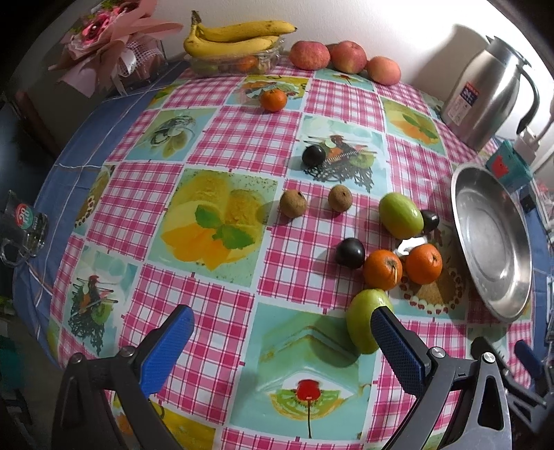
How far away does the small dark plum at (x=350, y=252) sit from the point where this was shot?

Roughly 174 mm

Ignore everything else; how wide is the small dark plum at (x=350, y=252)?

Roughly 26 mm

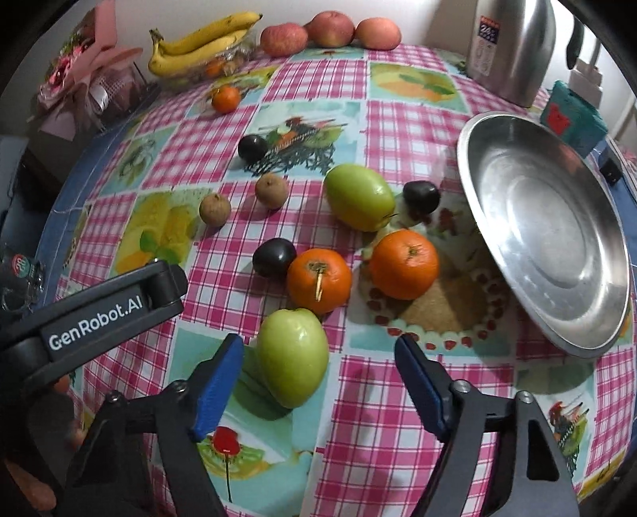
How far away does the green apple at (x=293, y=350) sit from the point where this was shot?

Roughly 112 mm

Ignore everything else; how wide is the green apple at (x=293, y=350)?

Roughly 36 mm

